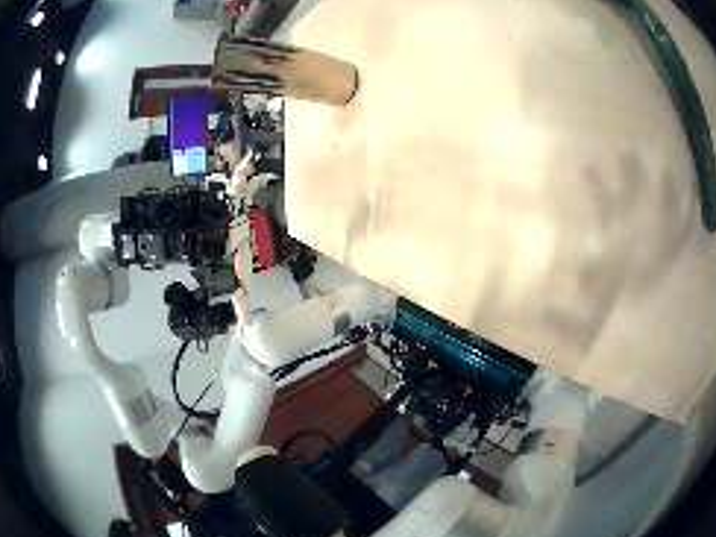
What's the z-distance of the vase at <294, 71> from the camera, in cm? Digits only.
28.8
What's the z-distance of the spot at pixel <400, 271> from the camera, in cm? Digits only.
42.7
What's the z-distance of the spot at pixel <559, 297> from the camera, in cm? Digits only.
22.3
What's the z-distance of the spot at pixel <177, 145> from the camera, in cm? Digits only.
136.6
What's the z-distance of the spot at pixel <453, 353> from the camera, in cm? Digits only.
44.0
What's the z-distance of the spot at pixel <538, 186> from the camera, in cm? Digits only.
21.2
